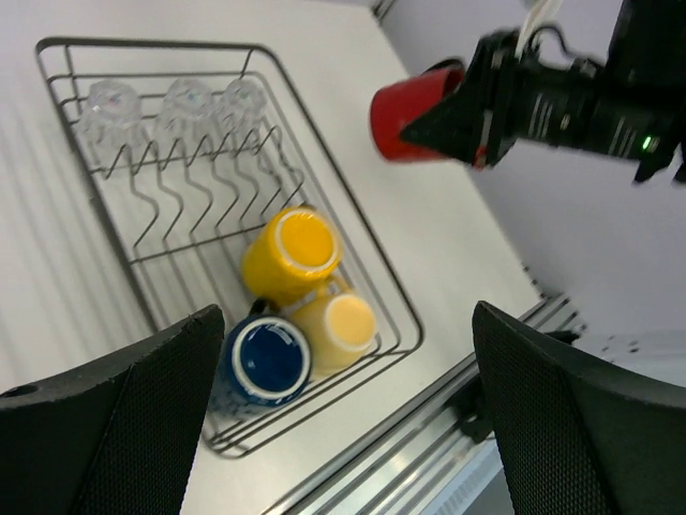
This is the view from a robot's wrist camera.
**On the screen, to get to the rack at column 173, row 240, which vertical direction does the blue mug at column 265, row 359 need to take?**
Up

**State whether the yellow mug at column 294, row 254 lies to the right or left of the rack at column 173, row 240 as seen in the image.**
Right

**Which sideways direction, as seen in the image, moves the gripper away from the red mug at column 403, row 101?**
Left

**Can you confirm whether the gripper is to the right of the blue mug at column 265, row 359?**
Yep

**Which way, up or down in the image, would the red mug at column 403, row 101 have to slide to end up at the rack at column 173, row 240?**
Down

